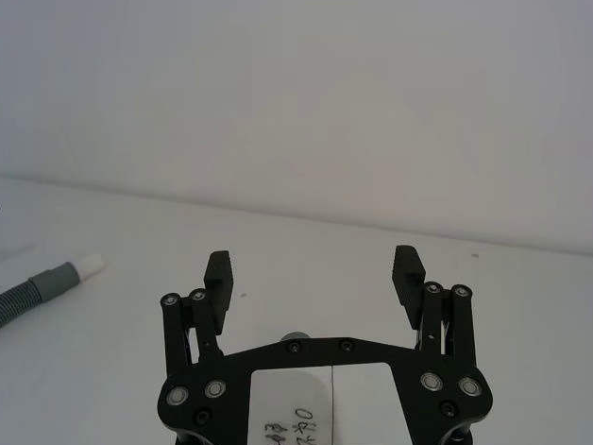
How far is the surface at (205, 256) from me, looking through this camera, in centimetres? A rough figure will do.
42 centimetres.
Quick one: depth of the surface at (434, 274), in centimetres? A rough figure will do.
41 centimetres.
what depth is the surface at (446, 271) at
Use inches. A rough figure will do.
16 inches.
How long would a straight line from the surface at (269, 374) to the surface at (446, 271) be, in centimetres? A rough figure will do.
34 centimetres.
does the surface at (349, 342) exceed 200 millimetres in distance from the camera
No.
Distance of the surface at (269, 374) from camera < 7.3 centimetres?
No.
